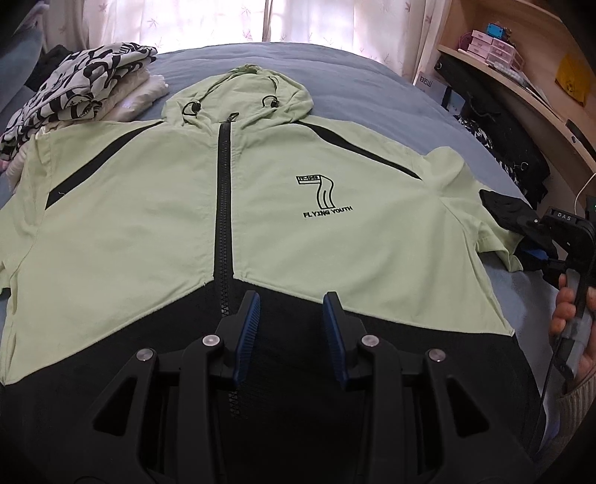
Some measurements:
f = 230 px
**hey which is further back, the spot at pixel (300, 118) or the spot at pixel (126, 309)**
the spot at pixel (300, 118)

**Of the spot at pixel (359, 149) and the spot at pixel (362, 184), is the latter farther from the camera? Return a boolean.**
false

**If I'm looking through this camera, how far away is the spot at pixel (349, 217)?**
22.4 centimeters

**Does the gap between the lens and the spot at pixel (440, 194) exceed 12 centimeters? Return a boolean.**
true

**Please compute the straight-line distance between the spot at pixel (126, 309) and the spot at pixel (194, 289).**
6.2 centimeters

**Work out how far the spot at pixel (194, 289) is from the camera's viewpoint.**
16.0 centimeters

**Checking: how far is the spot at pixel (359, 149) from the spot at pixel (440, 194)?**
13.4 centimeters

